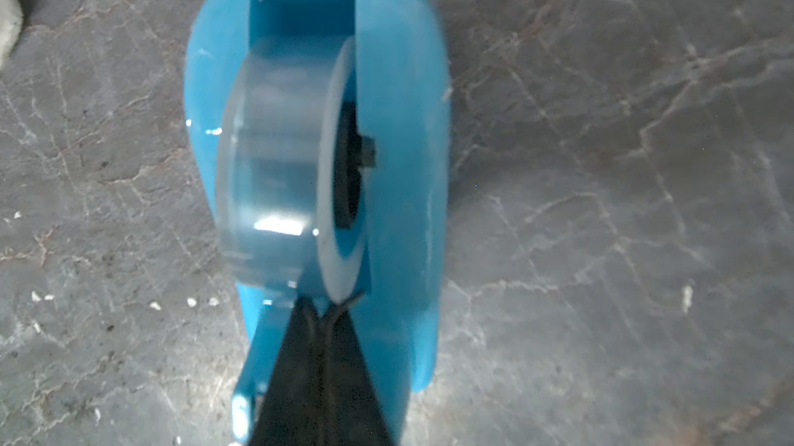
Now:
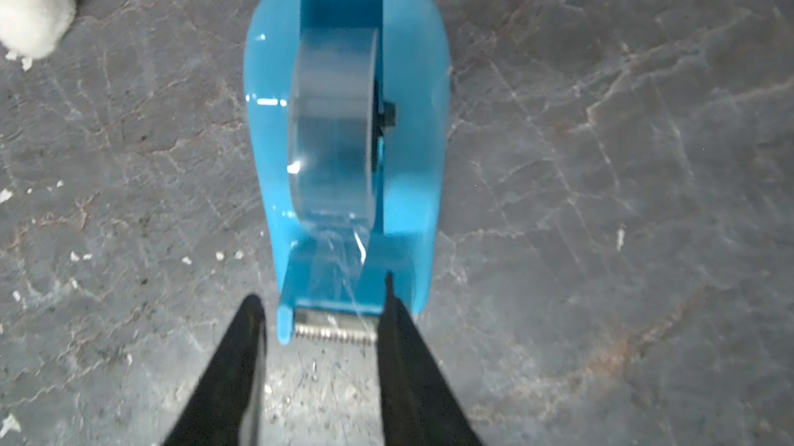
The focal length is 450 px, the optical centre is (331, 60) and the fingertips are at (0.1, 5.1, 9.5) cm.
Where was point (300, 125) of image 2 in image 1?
[241, 166]
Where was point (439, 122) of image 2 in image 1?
[435, 154]
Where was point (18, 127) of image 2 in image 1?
out of view
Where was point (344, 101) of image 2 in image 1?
[297, 134]
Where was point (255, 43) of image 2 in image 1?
[195, 59]
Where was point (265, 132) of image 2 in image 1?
[211, 169]
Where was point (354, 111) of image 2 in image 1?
[308, 147]
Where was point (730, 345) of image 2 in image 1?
out of view
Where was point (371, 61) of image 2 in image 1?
[336, 79]
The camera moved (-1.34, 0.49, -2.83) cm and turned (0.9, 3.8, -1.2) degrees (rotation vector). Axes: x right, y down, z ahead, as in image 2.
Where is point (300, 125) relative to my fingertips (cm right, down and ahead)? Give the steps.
Match in image 1: (241, 166)
Lens distortion: small
Without the rotation = (241, 166) rotated by (-0.9, -3.8, 1.2) degrees = (207, 173)
Parallax in x = 207 − 300 = -93 px
Pixels from centre = 207 − 331 = -124 px
Depth = (focal length × move right − pixels from centre × move ahead) ÷ parallax = (450 × (-1.34) − (-124) × (-2.83)) ÷ (-93) = (-603 − 350.92) ÷ (-93) = -953.92 ÷ (-93) = 10.3 cm
Right of the camera = (x − centre x) × depth ÷ focal length = (300 − 331) × 10.3 ÷ 450 = -0.7 cm
Down from the camera = (y − centre y) × depth ÷ focal length = (125 − 60) × 10.3 ÷ 450 = 1.5 cm
From the fingertips = (right, down, depth) − fingertips = (-0.7, 1.5, 10.3) − (0.1, 5.1, 9.5) = (-0.8, -3.6, 0.8) cm
Between the fingers? no
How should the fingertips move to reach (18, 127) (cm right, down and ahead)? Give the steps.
Match in image 1: out of view, so can't triangulate
Estimated depth ≈ 17.7 cm
Right of the camera = (x − centre x) × depth ÷ focal length = (18 − 331) × 17.7 ÷ 450 = -12.3 cm
Down from the camera = (y − centre y) × depth ÷ focal length = (127 − 60) × 17.7 ÷ 450 = 2.6 cm
From the fingertips = (right, down, depth) − fingertips = (-12.3, 2.6, 17.7) − (0.1, 5.1, 9.5) = (-12.4, -2.5, 8.2) cm
Between the fingers? no
